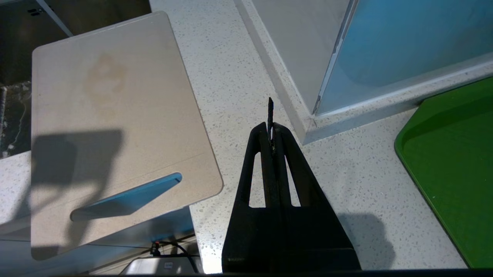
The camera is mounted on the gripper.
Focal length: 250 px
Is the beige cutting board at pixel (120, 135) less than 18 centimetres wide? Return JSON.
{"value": false}
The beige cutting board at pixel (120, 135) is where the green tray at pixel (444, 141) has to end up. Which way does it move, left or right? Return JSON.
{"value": "left"}
